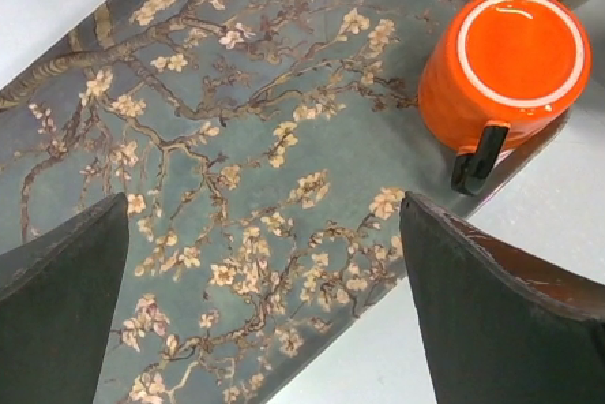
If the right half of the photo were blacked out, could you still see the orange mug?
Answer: no
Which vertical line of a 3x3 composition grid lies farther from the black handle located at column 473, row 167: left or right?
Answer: left
